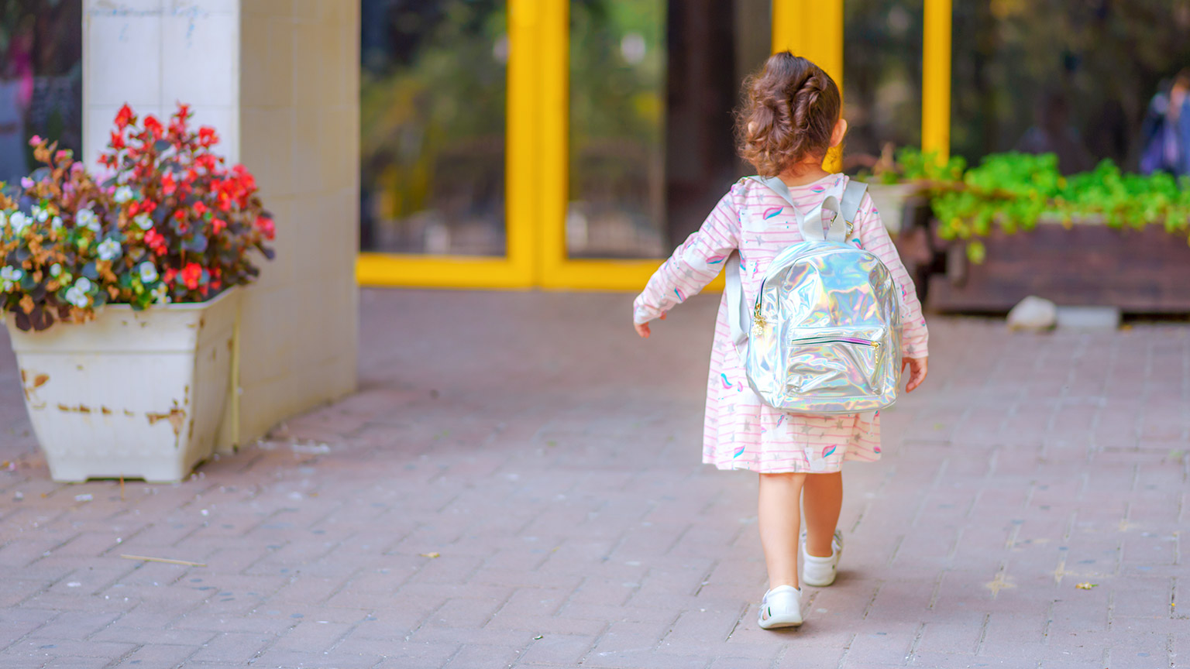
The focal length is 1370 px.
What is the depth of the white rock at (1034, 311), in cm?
821.1
